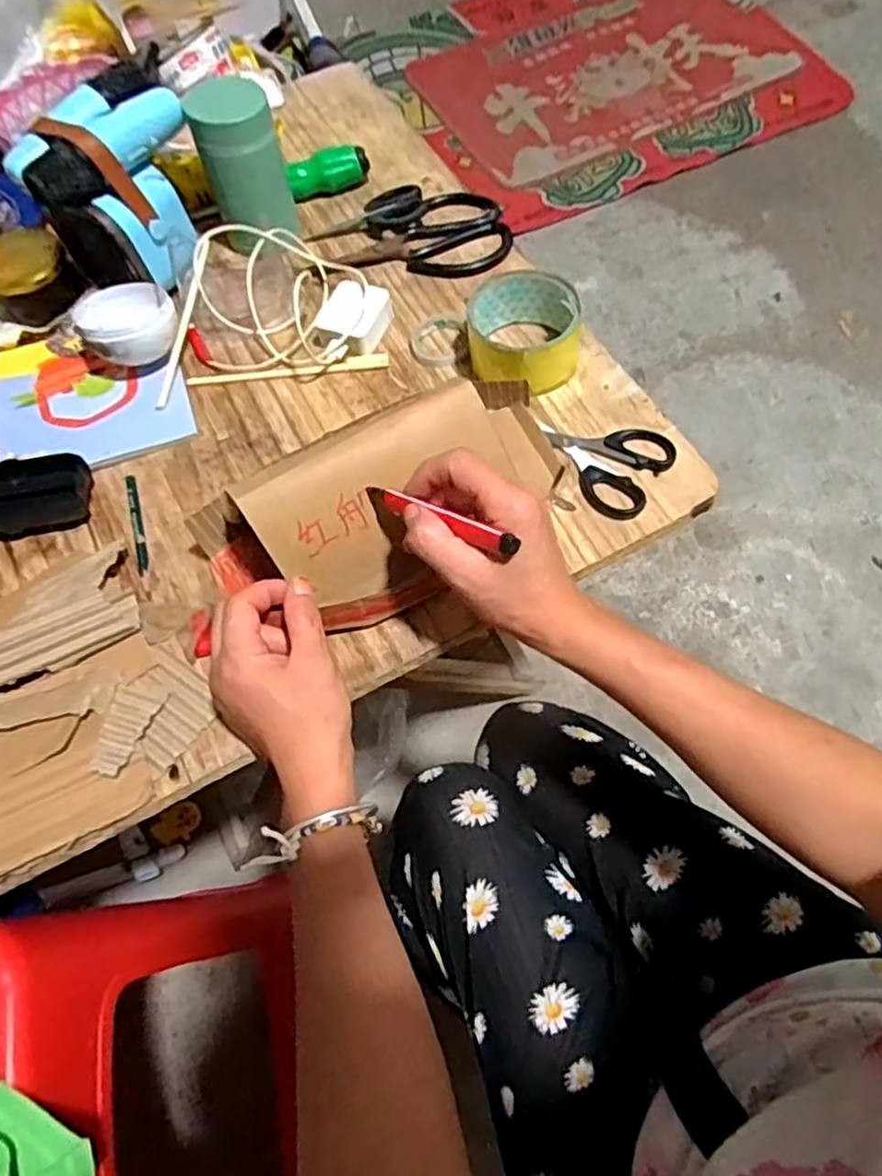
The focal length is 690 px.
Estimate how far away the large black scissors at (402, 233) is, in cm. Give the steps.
Edges: (314, 237), (510, 252)
Actual span across the line of sight ≈ 17.0 cm
Span in pixels = √((510 − 314)² + (252 − 237)²) = 197 px
Depth = focal length × actual span ÷ span in pixels = 690 × 17.0 ÷ 197 = 59.5 cm
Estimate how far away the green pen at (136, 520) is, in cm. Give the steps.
Edges: (130, 475), (145, 575)
Actual span across the line of sight ≈ 7.2 cm
Span in pixels = √((145 − 130)² + (575 − 475)²) = 101 px
Depth = focal length × actual span ÷ span in pixels = 690 × 7.2 ÷ 101 = 49.2 cm
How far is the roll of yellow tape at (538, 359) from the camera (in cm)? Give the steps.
Edges: (532, 270), (532, 395)
Actual span across the line of sight ≈ 9.4 cm
Span in pixels = 395 − 270 = 125 px
Depth = focal length × actual span ÷ span in pixels = 690 × 9.4 ÷ 125 = 51.9 cm
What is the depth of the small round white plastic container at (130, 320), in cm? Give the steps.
Edges: (71, 324), (178, 324)
Actual span across the line of sight ≈ 8.3 cm
Span in pixels = 178 − 71 = 107 px
Depth = focal length × actual span ÷ span in pixels = 690 × 8.3 ÷ 107 = 53.5 cm
